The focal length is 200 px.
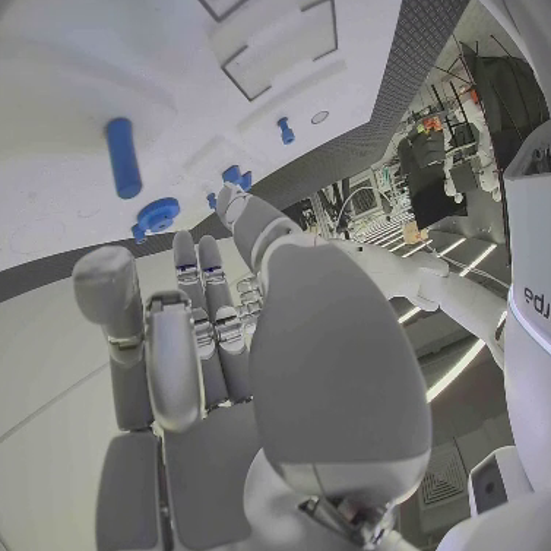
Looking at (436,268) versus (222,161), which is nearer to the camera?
(222,161)

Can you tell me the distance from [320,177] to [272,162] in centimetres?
26.4

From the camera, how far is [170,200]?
232 mm

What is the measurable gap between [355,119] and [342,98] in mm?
78

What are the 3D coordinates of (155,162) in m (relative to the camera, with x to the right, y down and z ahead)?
(-0.109, -0.084, 0.150)

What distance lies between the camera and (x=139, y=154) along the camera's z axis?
0.125 metres

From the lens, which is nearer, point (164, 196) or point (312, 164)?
point (164, 196)

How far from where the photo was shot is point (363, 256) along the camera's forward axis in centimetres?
37.1

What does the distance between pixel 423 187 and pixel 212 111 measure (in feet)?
9.982

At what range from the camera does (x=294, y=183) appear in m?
0.461

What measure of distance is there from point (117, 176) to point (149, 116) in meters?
0.046

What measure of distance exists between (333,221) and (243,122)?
27.70 inches

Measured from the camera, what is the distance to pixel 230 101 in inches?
5.13

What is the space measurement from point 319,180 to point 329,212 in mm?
296

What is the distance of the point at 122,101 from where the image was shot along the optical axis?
7.6 cm

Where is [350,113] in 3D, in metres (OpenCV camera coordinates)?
(0.100, -0.172, 0.220)

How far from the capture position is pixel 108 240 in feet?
0.738

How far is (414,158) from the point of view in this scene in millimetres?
1412

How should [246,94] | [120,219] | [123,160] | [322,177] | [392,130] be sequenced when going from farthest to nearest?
[322,177]
[392,130]
[120,219]
[246,94]
[123,160]

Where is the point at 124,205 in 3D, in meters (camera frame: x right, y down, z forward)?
(-0.171, -0.066, 0.181)

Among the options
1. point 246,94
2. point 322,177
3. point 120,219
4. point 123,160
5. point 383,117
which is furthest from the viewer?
point 322,177

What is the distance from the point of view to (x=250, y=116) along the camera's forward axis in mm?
157

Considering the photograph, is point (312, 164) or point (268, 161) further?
point (312, 164)
